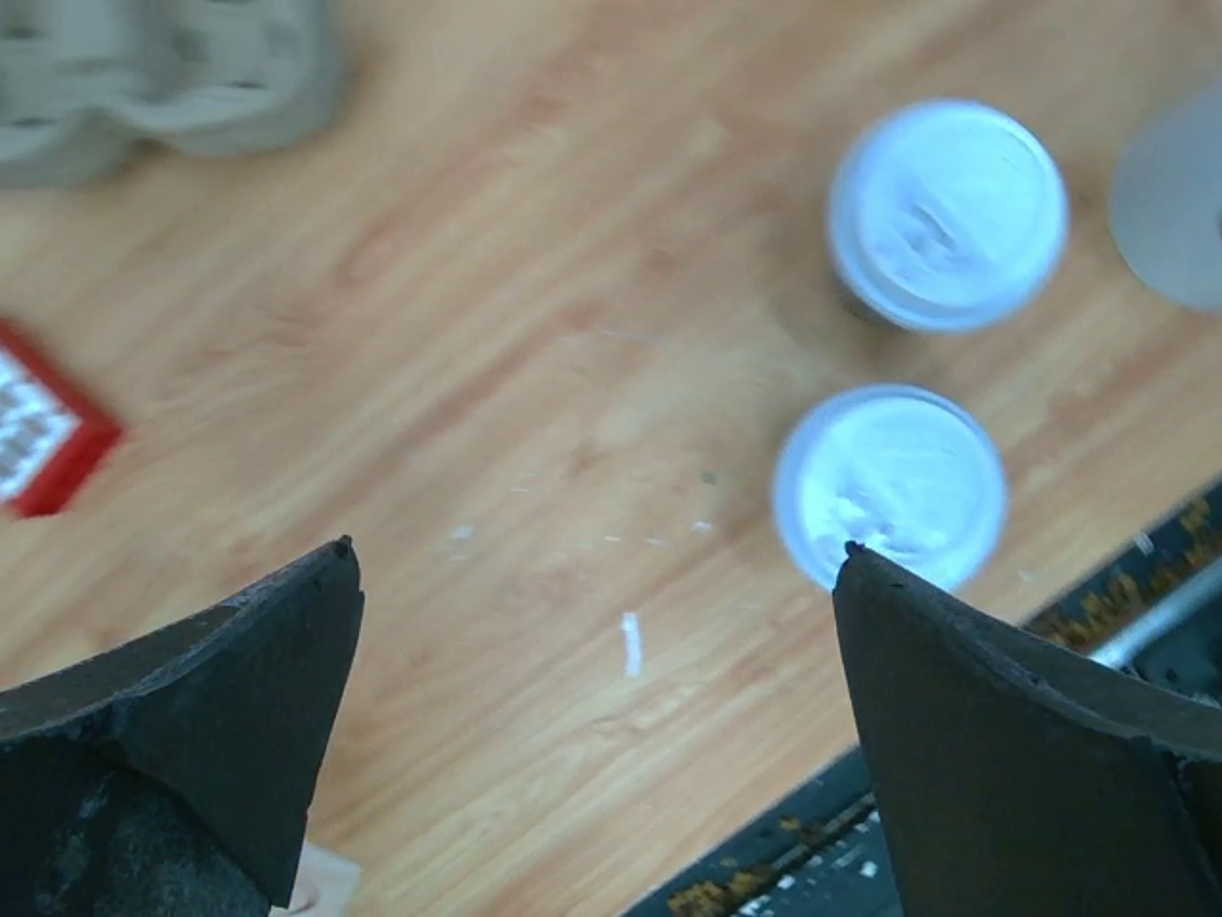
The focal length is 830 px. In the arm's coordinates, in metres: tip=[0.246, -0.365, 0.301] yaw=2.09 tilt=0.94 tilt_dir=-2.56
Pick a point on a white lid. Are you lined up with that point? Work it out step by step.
White lid: at (946, 211)
Going straight down, the gripper lands at: (646, 525)
Offset right in the image ≈ 0.119 m
Offset up in the image ≈ 0.126 m
Image right, in the arm's axes = (cos(yaw), sin(yaw)) = (cos(2.09), sin(2.09)) = (-0.496, 0.868)
Image up, in the arm's axes = (-sin(yaw), cos(yaw)) = (-0.868, -0.496)
Move = offset right × image right + offset up × image up = 0.119 × (-0.496, 0.868) + 0.126 × (-0.868, -0.496) = (-0.168, 0.041) m
New position = tip + move = (0.246, -0.365) + (-0.168, 0.041) = (0.078, -0.324) m
Distance to move = √((-0.168)² + 0.041²) = 0.173 m
Lined up (within 0.02 m)? 0.173 ≥ 0.02, so no
